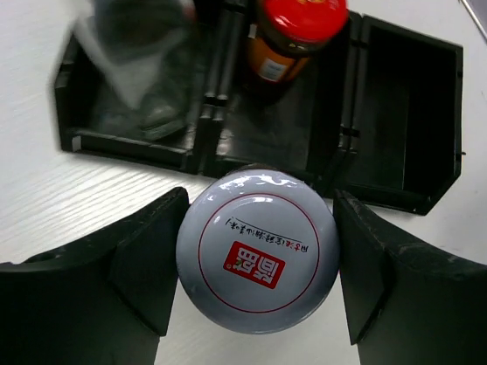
Find the real distance, not the image one, between the red-lidded brown jar at (293, 20) and the small white-lidded jar at (258, 247).
18.1 cm

will need to grip the small white-lidded jar at (258, 247), how wide is it
5.7 cm

Checking: how far is the black tray from my camera right now?
40.7 cm

please estimate depth for the red-lidded brown jar at (293, 20)
24.4 cm

